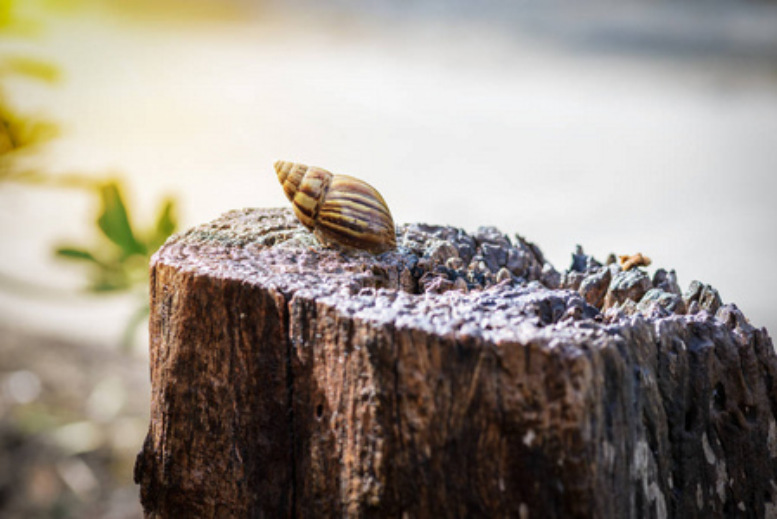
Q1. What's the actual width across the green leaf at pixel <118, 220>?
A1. Around 0.7 inches, I'd say.

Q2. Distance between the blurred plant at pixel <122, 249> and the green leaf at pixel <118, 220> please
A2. That's roughly 0.9 inches.

